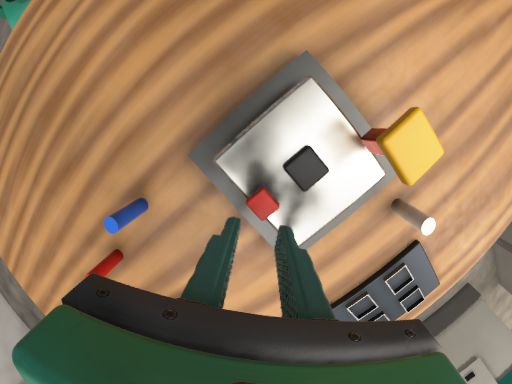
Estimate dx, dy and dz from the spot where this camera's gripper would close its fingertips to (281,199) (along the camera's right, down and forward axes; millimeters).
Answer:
(20, -30, 1)

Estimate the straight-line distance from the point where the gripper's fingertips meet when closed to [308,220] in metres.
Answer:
0.046

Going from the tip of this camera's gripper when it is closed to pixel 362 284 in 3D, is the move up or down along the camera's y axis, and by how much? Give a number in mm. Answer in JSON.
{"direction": "down", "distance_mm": 83}

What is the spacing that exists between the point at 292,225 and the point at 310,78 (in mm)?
126

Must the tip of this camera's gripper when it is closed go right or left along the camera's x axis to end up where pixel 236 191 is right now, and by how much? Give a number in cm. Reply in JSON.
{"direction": "left", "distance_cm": 2.1}

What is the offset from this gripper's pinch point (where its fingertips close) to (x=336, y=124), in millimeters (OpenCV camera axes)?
(65, -92, -18)

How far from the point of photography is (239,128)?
22.4 cm

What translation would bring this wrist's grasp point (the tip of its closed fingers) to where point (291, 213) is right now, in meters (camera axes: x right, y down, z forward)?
(0.029, -0.018, 0.003)

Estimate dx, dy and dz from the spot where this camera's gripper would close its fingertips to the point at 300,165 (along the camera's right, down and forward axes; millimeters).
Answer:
(33, -57, -21)

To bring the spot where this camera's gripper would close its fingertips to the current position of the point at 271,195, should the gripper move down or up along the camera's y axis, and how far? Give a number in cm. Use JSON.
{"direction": "up", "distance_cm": 3.3}

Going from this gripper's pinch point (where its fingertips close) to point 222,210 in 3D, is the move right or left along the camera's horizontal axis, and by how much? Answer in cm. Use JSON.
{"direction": "left", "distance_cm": 3.9}

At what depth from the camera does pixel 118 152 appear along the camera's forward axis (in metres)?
0.256

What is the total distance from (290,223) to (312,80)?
123 millimetres

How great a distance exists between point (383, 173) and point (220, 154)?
0.144m

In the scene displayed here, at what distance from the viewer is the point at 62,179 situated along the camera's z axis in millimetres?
269

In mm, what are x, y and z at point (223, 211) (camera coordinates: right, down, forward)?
(-36, 22, 267)

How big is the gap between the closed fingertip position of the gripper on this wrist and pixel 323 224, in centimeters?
5.9

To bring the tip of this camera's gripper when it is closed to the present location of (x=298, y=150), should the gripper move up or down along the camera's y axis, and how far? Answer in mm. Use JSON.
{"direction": "up", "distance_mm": 70}

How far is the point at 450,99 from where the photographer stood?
216 mm

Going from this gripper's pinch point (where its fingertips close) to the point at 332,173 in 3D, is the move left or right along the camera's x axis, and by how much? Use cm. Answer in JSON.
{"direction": "right", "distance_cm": 6.3}
